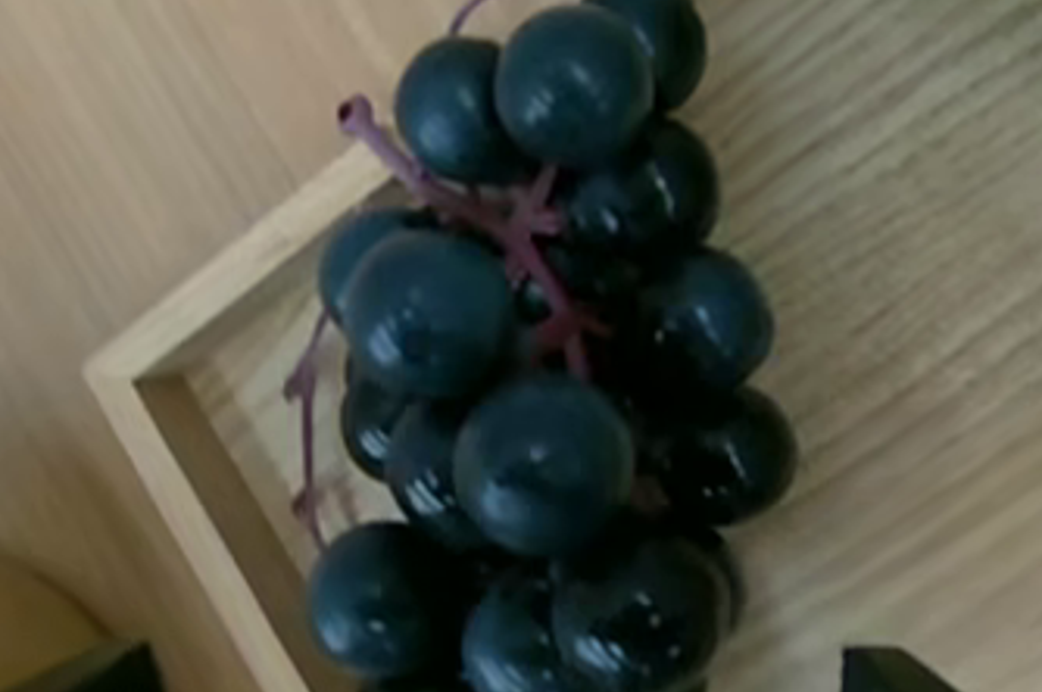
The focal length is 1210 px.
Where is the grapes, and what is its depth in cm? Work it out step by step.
Location: (538, 478)
Edges: (478, 530), (608, 400)
Size in pixels = sqrt((608 - 478)^2 + (530 - 400)^2) = 184 px
Physical size ≈ 2.1 cm
Depth = focal length * physical size / size in pixels = 1210 * 2.1 / 184 = 13.8 cm
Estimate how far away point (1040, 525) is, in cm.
18.8
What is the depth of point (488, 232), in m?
0.18
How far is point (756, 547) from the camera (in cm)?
20.1
